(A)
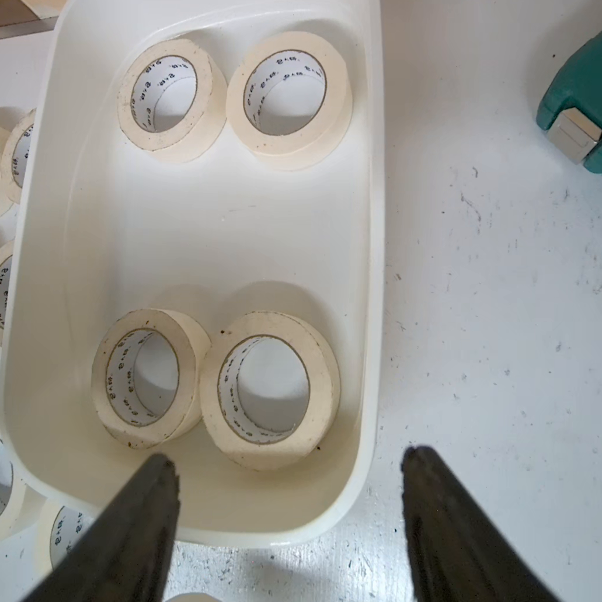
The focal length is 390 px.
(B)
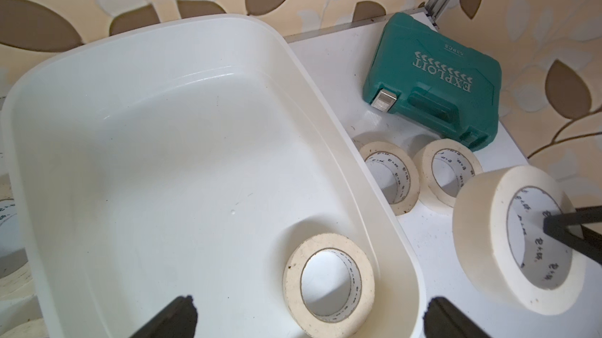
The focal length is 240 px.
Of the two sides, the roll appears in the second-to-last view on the left.
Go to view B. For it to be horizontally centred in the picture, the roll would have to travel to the left.
